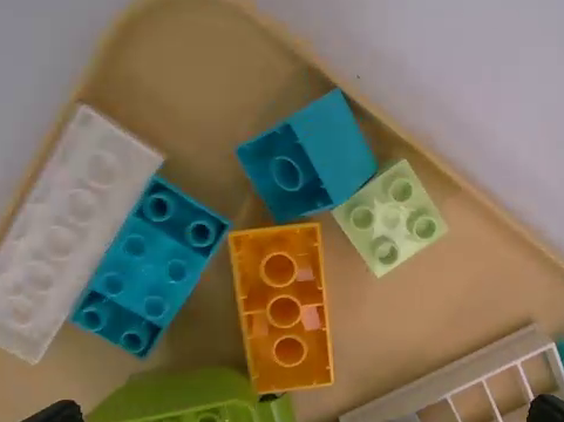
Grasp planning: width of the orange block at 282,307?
3.2 centimeters
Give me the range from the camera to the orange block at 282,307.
17.4 centimeters
